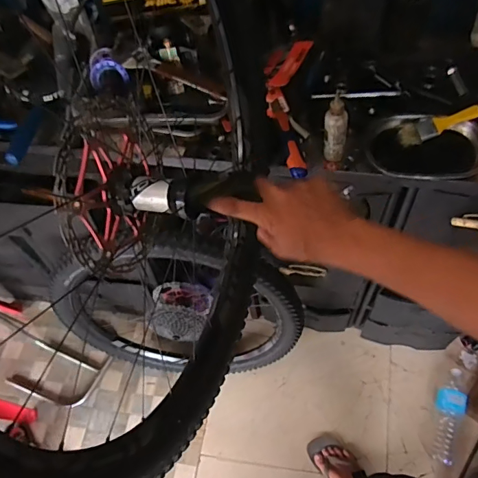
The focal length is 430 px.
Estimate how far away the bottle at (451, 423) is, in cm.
139.8
